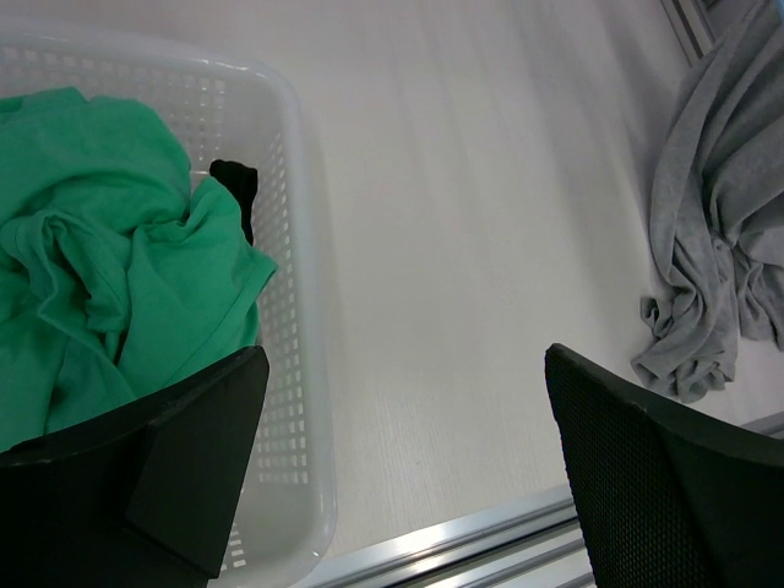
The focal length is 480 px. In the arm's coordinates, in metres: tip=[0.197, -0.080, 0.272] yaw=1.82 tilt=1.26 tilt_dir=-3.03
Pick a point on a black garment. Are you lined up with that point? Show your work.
Black garment: at (240, 178)
Spot straight below the gripper: (300, 414)
Offset right in the picture ≈ -0.052 m
Offset up in the picture ≈ 0.178 m
Picture right, in the arm's axes = (cos(yaw), sin(yaw)) = (cos(1.82), sin(1.82)) = (-0.247, 0.969)
Picture up, in the arm's axes = (-sin(yaw), cos(yaw)) = (-0.969, -0.247)
Move = offset right × picture right + offset up × picture up = -0.052 × (-0.247, 0.969) + 0.178 × (-0.969, -0.247) = (-0.160, -0.094) m
Target = tip + move = (0.197, -0.080) + (-0.160, -0.094) = (0.037, -0.174) m
Distance to move = √((-0.160)² + (-0.094)²) = 0.186 m
Lined up (within 0.02 m)? 0.186 ≥ 0.02, so no
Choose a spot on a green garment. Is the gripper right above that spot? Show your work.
Green garment: at (131, 278)
Spot straight below the gripper: (300, 414)
Offset right in the picture ≈ -0.098 m
Offset up in the picture ≈ 0.059 m
Picture right, in the arm's axes = (cos(yaw), sin(yaw)) = (cos(1.82), sin(1.82)) = (-0.247, 0.969)
Picture up, in the arm's axes = (-sin(yaw), cos(yaw)) = (-0.969, -0.247)
Move = offset right × picture right + offset up × picture up = -0.098 × (-0.247, 0.969) + 0.059 × (-0.969, -0.247) = (-0.033, -0.110) m
Target = tip + move = (0.197, -0.080) + (-0.033, -0.110) = (0.164, -0.190) m
Distance to move = √((-0.033)² + (-0.110)²) = 0.115 m
Lined up (within 0.02 m)? 0.115 ≥ 0.02, so no
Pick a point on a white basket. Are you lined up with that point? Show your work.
White basket: at (229, 109)
Spot straight below the gripper: (300, 414)
Offset right in the picture ≈ -0.067 m
Offset up in the picture ≈ 0.224 m
Picture right, in the arm's axes = (cos(yaw), sin(yaw)) = (cos(1.82), sin(1.82)) = (-0.247, 0.969)
Picture up, in the arm's axes = (-sin(yaw), cos(yaw)) = (-0.969, -0.247)
Move = offset right × picture right + offset up × picture up = -0.067 × (-0.247, 0.969) + 0.224 × (-0.969, -0.247) = (-0.201, -0.120) m
Target = tip + move = (0.197, -0.080) + (-0.201, -0.120) = (-0.004, -0.200) m
Distance to move = √((-0.201)² + (-0.120)²) = 0.234 m
Lined up (within 0.02 m)? 0.234 ≥ 0.02, so no
